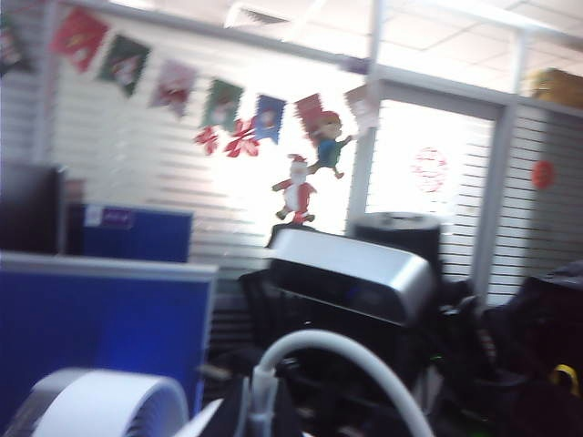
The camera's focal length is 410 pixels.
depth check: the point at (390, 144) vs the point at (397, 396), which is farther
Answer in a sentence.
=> When the point at (390, 144) and the point at (397, 396) are compared by camera distance, the farther is the point at (390, 144).
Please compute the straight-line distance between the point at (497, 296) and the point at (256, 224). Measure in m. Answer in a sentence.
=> The straight-line distance between the point at (497, 296) and the point at (256, 224) is 1.07 m.
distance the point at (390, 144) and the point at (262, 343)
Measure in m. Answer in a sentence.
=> Taking depth into account, the point at (390, 144) and the point at (262, 343) are 0.94 m apart.
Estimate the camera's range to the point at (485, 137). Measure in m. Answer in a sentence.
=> In this image, the depth of the point at (485, 137) is roughly 1.78 m.
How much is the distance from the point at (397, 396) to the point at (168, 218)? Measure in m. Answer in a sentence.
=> The distance from the point at (397, 396) to the point at (168, 218) is 1.50 m.
